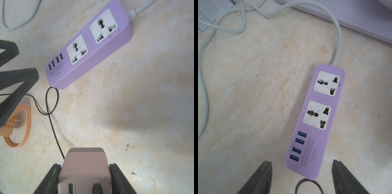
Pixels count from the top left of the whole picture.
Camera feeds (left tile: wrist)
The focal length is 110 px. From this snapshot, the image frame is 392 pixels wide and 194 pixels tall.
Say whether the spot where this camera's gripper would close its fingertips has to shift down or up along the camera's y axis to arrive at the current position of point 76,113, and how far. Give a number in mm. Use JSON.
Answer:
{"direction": "up", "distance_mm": 24}

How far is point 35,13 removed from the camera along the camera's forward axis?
0.27m

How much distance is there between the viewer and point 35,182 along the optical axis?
237mm

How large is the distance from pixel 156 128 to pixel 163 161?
38 mm

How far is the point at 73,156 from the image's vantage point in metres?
0.09

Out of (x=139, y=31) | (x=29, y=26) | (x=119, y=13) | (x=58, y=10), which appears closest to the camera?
(x=119, y=13)

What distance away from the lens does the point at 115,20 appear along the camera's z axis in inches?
5.60

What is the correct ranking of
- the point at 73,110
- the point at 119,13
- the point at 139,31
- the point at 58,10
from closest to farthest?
the point at 119,13 → the point at 139,31 → the point at 73,110 → the point at 58,10

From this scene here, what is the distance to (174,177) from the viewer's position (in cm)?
13.9

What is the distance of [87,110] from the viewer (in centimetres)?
19.2

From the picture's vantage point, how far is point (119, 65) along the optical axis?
0.17 meters

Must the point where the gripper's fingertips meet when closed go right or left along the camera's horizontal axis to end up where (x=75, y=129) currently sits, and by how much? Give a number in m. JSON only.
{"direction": "left", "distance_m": 0.030}

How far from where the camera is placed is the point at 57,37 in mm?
232

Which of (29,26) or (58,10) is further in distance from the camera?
(29,26)

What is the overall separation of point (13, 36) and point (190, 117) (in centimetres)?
44.5

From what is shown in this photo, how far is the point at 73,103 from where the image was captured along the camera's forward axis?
0.20m

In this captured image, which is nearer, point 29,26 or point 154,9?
point 154,9

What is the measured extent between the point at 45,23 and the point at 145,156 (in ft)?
1.04

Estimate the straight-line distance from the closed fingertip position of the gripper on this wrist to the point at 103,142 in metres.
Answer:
0.09

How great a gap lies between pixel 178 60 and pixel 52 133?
0.24m

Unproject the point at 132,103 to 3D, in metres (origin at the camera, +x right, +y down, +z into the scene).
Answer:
(0.050, 0.009, 0.163)

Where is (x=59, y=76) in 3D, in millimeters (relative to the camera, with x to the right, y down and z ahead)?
(-64, -32, 180)

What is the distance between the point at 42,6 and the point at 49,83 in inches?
7.91

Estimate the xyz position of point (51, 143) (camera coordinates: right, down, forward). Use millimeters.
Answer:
(-98, 93, 223)

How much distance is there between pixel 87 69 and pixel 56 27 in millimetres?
134

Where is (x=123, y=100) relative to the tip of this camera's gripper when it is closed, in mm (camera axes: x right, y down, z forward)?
(49, -48, 75)

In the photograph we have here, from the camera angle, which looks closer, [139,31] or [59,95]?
[139,31]
